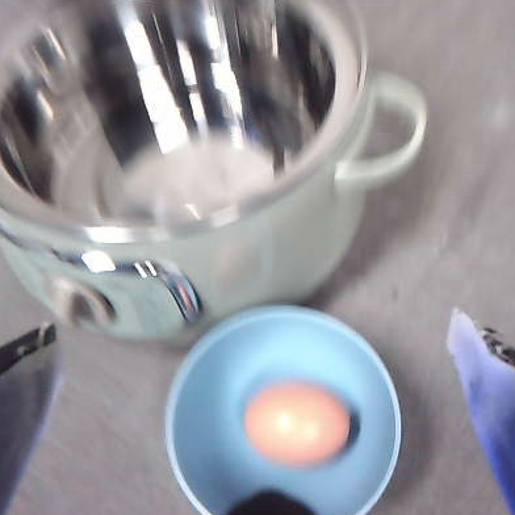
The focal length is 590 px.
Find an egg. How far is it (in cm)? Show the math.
Position in the image: (296, 421)
Opposite edges: (245, 423), (350, 423)
Span in pixels = 350 − 245 = 105 px
True span ≈ 5.8 cm
Distance from the camera = focal length × true span ÷ span in pixels = 590 × 5.8 ÷ 105 = 32.6 cm
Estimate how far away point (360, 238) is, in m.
0.431
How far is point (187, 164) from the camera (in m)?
0.458
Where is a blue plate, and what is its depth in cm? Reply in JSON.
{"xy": [264, 346], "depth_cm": 35.3}
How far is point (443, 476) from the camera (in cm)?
33.4
